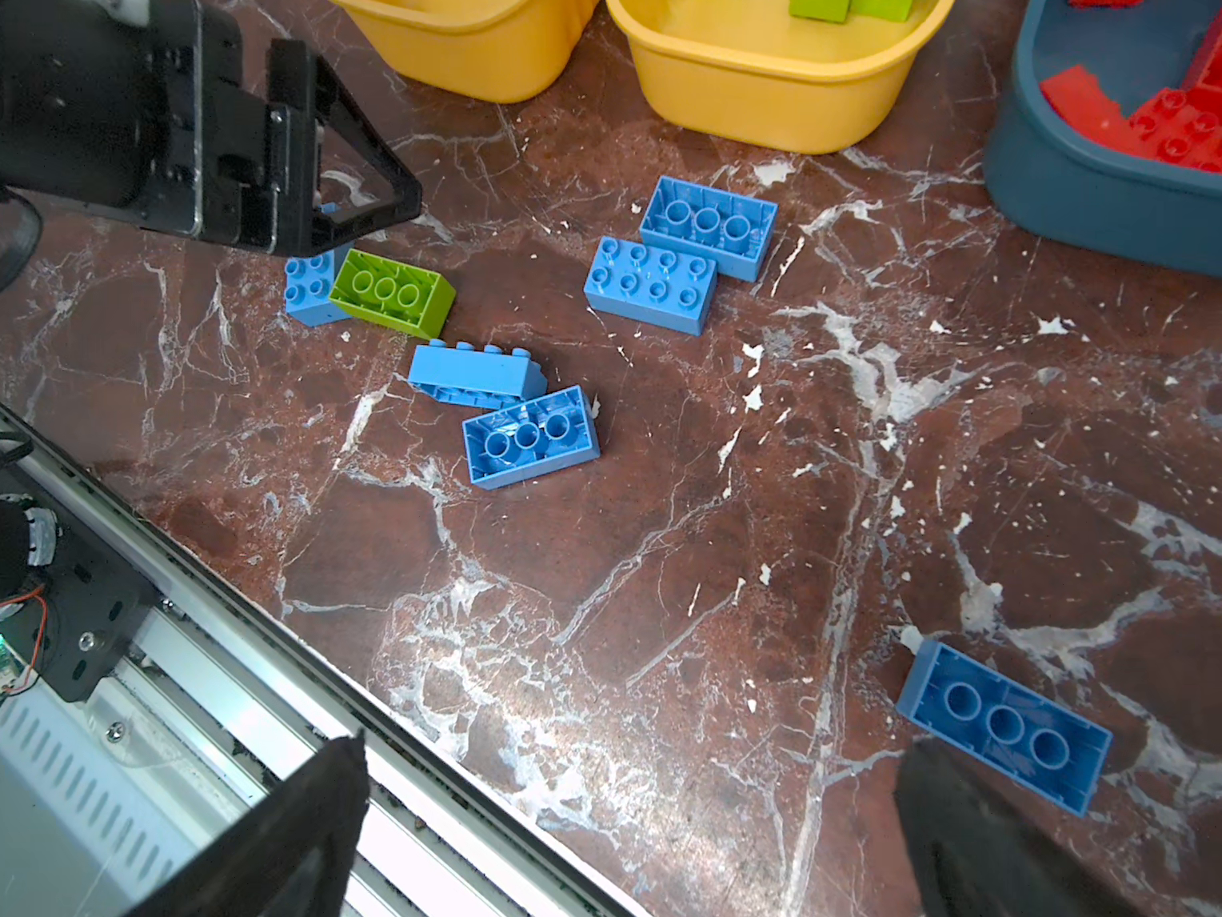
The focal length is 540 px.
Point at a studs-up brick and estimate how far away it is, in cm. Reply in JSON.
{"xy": [481, 379], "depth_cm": 27.2}
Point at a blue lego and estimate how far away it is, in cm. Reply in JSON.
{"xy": [972, 706], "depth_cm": 21.4}
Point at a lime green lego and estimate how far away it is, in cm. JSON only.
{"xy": [385, 293], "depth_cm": 31.5}
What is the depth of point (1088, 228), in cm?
24.0
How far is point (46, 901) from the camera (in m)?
0.289
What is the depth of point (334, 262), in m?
0.324
